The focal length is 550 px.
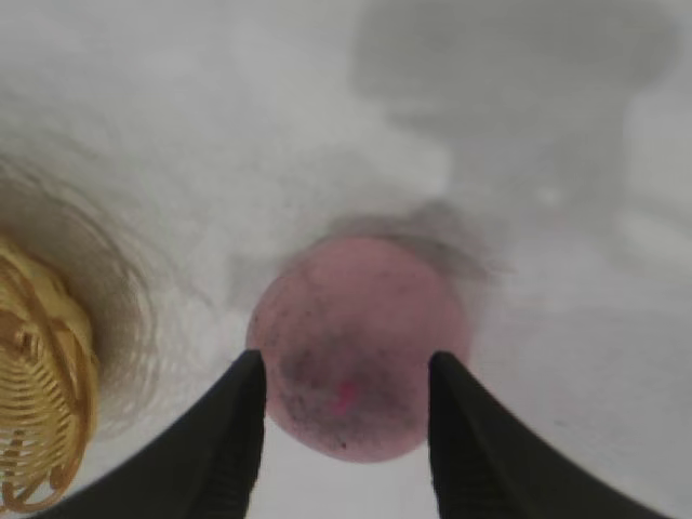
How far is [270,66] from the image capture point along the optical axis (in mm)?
143

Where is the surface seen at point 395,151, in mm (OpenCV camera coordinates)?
(12, -25, 142)

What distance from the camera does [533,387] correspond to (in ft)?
0.498

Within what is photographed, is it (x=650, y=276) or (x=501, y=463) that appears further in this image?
(x=650, y=276)

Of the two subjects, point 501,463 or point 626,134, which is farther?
point 626,134

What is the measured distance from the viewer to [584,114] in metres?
0.128

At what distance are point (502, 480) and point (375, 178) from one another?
0.285 ft

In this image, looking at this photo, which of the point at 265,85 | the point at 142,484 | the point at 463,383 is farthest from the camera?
the point at 265,85

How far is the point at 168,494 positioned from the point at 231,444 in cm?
2.2

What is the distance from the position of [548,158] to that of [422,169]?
30mm

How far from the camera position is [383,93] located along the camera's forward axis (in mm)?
138

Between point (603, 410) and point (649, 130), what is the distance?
0.240 ft

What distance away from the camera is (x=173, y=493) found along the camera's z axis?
7.0 centimetres

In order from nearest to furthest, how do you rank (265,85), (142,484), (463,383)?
1. (142,484)
2. (463,383)
3. (265,85)

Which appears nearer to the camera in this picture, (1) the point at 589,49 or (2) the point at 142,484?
(2) the point at 142,484

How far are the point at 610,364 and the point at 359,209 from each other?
0.249 feet

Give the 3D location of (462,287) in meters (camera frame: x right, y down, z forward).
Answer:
(0.030, 0.010, 0.147)

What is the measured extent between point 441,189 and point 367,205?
0.020 m

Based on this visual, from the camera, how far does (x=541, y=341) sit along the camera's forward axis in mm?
147

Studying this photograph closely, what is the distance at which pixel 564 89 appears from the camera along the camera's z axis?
0.127 meters

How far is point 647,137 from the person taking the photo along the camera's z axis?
12.7 centimetres

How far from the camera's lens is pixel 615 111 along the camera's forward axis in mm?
127

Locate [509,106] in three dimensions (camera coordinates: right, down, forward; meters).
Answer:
(0.038, -0.033, 0.131)
